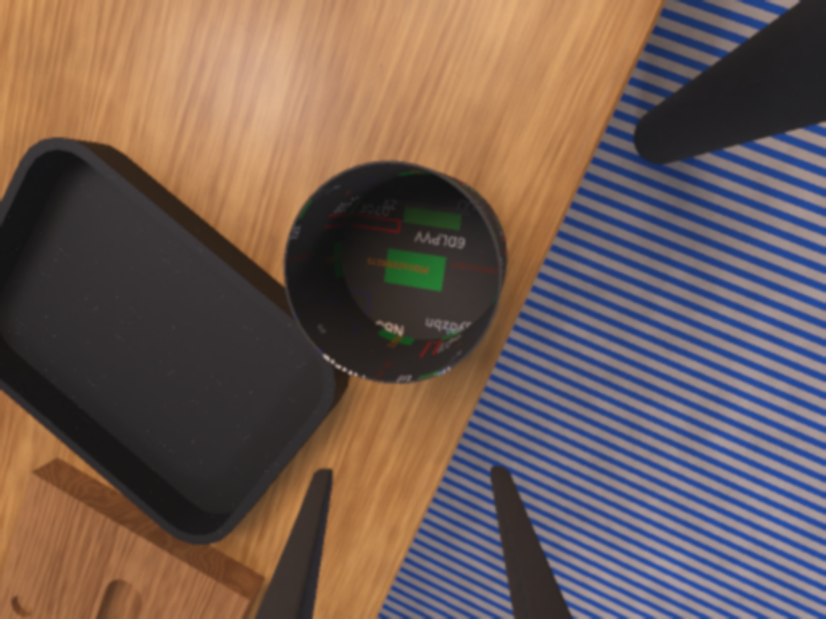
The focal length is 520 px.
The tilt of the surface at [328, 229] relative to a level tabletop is 90 degrees.
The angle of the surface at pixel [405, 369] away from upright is 0 degrees.
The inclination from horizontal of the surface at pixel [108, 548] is 0 degrees.
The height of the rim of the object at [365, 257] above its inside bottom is 7.0 centimetres.
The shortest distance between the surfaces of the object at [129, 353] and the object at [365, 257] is 2.2 centimetres.
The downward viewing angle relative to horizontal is 74 degrees.
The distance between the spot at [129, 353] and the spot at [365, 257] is 17.0 centimetres.
